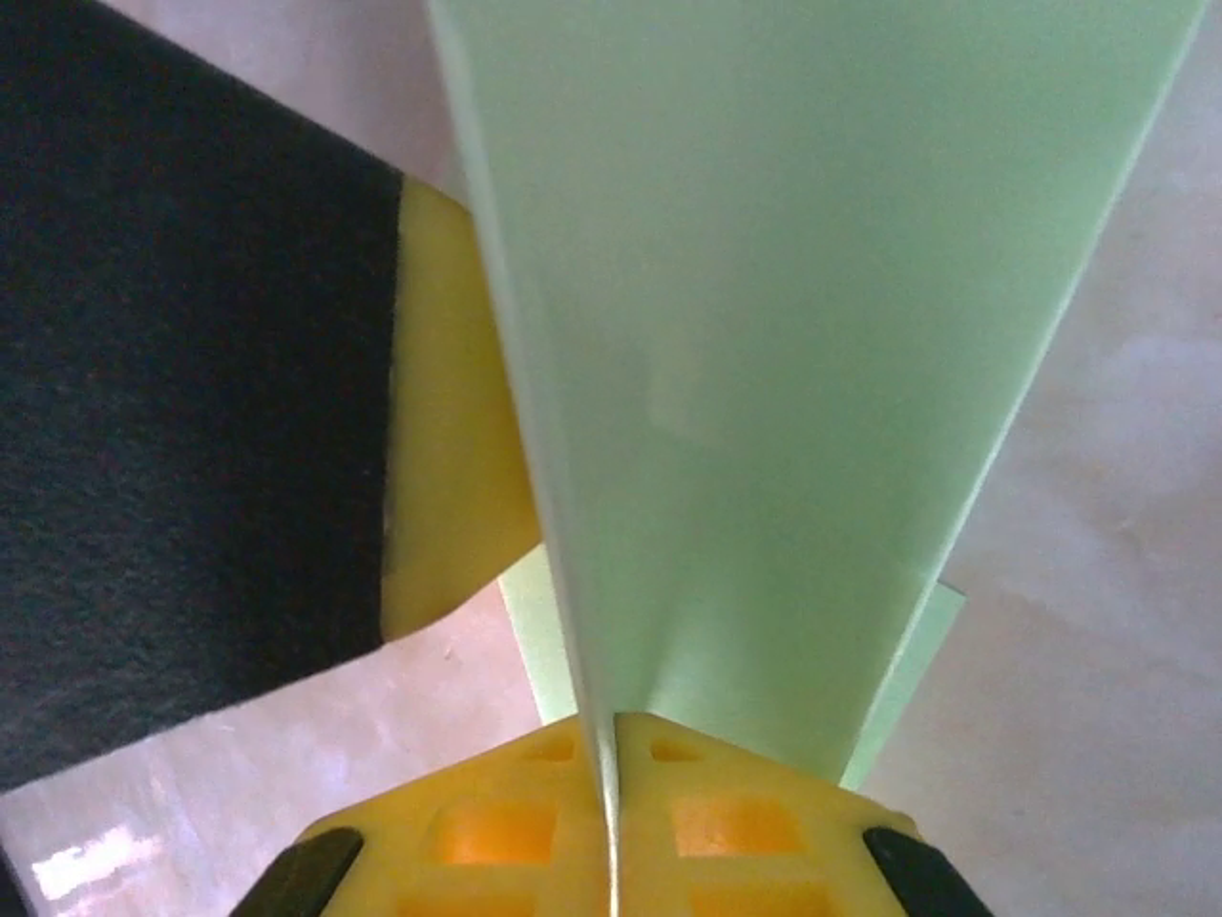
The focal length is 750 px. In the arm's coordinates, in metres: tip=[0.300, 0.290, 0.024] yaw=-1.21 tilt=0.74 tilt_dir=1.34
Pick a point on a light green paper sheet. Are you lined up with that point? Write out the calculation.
Light green paper sheet: at (842, 182)
Going straight down, the gripper lands at: (674, 716)
Offset right in the picture ≈ 0.025 m
Offset up in the picture ≈ 0.066 m
Picture right, in the arm's axes = (cos(yaw), sin(yaw)) = (cos(-1.21), sin(-1.21)) = (0.353, -0.936)
Picture up, in the arm's axes = (-sin(yaw), cos(yaw)) = (0.936, 0.353)
Move = offset right × picture right + offset up × picture up = 0.025 × (0.353, -0.936) + 0.066 × (0.936, 0.353) = (0.071, 0.000) m
Goal = tip + move = (0.300, 0.290) + (0.071, 0.000) = (0.371, 0.290) m
Distance to move = √(0.071² + 0.000²) = 0.071 m
Lined up (within 0.02 m)? 0.071 ≥ 0.02, so no
